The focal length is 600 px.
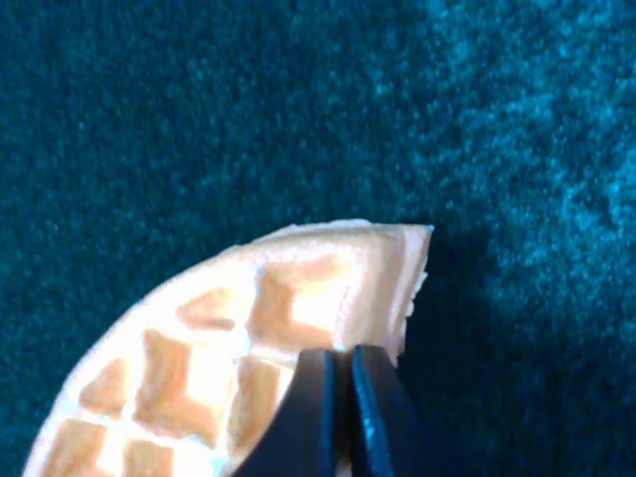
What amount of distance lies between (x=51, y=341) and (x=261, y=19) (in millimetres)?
106

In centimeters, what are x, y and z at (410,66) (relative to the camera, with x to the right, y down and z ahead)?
(2.5, -4.7, 16.6)

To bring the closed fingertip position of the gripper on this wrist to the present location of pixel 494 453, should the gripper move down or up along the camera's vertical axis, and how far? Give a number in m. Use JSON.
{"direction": "down", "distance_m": 0.030}

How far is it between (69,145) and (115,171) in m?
0.014

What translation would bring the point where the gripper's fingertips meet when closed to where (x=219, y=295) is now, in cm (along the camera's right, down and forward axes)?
(-2.3, -1.9, 0.1)

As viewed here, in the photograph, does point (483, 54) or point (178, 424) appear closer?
point (178, 424)

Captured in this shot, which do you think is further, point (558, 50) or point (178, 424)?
point (558, 50)

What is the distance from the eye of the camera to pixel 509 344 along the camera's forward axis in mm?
170

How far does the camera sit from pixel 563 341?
17.0 centimetres

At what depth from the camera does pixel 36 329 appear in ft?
0.558

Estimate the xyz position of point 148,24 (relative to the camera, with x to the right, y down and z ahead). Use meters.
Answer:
(-0.047, -0.058, 0.166)

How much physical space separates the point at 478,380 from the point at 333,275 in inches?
3.01

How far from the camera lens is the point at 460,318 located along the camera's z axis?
170 millimetres

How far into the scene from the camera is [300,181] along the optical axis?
168mm

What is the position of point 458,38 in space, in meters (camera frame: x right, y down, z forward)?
(0.038, -0.055, 0.165)

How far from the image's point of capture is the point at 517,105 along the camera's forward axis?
0.546 ft

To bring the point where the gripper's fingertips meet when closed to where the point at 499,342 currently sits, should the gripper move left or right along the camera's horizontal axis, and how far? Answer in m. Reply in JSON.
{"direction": "right", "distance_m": 0.048}

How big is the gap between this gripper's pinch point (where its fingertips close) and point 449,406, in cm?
6.4

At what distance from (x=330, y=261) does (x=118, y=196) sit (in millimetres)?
79

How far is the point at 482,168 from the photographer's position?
6.58 inches

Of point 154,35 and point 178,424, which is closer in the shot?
point 178,424

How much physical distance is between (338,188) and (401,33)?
4.5 centimetres

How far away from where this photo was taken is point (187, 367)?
0.122m

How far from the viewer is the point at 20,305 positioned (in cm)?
17.0

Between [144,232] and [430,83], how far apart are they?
8.9 centimetres
